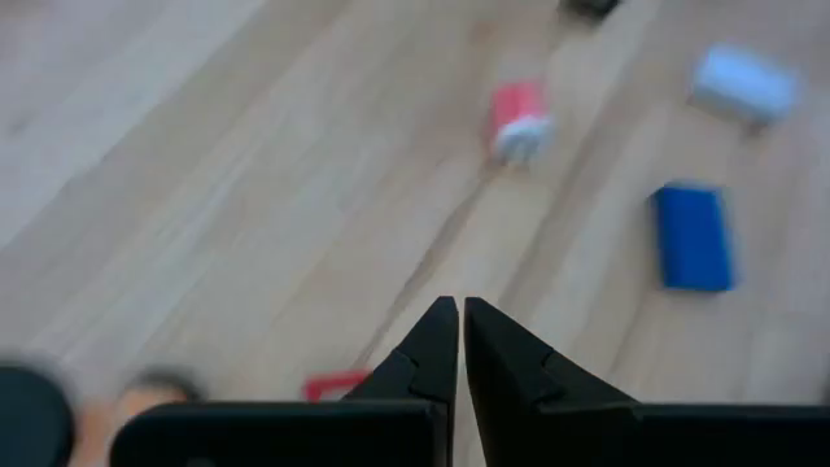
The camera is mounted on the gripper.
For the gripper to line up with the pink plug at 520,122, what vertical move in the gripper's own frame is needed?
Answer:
Up by 3.6cm.
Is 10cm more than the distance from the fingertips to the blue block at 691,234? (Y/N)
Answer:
N.
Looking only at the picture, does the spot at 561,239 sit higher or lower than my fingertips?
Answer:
Higher.
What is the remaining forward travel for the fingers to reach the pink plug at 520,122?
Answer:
15.1cm.
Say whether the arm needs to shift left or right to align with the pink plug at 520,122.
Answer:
Right.
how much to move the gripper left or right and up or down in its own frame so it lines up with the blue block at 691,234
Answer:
Right by 14.9cm / down by 2.6cm.
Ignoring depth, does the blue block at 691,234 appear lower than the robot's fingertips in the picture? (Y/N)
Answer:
N.
